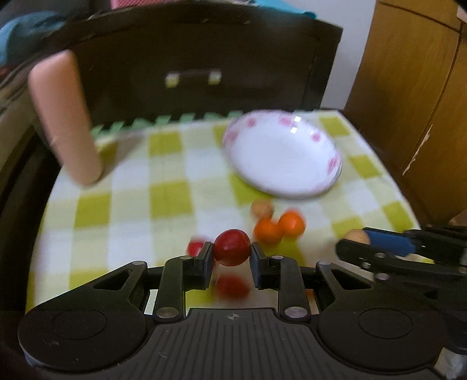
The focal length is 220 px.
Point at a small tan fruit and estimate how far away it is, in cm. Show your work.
Pixel: (263, 209)
Opposite edges: (251, 211), (273, 206)
Size in the image = √((273 − 251)² + (211 − 206)²) = 23 px
Physical size ≈ 2.8 cm
Distance = focal length × physical size ÷ size in the image = 220 × 2.8 ÷ 23 = 26.8 cm
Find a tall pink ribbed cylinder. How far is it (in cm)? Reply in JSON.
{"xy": [65, 118], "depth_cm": 18.6}
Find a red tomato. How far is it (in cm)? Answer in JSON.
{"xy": [232, 247], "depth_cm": 14.5}
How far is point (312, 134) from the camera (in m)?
0.354
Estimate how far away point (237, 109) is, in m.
0.411
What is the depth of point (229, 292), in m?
0.197
